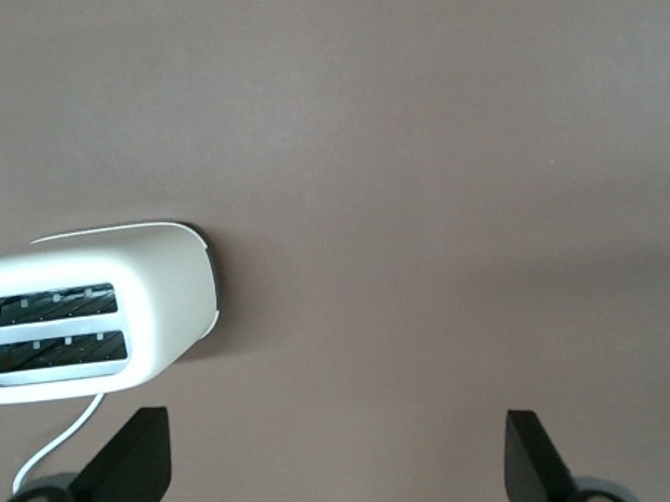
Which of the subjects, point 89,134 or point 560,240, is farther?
point 89,134

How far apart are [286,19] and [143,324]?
330 mm

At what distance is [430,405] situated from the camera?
2.075 feet

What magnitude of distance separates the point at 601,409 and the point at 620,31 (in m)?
0.40

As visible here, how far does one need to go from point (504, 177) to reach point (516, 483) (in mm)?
478

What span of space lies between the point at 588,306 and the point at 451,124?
24.3 centimetres

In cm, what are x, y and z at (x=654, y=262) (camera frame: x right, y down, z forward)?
(33.7, 1.3, 57.8)

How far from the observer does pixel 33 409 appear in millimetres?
688

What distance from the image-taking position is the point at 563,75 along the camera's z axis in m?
0.56

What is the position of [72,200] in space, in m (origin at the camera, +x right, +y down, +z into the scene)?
(-0.285, -0.055, 0.639)

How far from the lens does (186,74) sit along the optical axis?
0.60m

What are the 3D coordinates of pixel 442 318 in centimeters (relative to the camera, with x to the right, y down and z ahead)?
(11.7, 7.3, 61.4)

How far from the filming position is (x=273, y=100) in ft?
1.95

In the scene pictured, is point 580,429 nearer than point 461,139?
No

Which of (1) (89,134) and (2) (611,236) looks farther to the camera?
(1) (89,134)

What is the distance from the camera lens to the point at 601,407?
2.004 feet

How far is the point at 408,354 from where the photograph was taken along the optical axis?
62.5 centimetres

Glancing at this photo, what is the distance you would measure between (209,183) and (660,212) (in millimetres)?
475

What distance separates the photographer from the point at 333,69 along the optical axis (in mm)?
583

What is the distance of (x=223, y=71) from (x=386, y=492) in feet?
1.63

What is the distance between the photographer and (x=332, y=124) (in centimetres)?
59.2
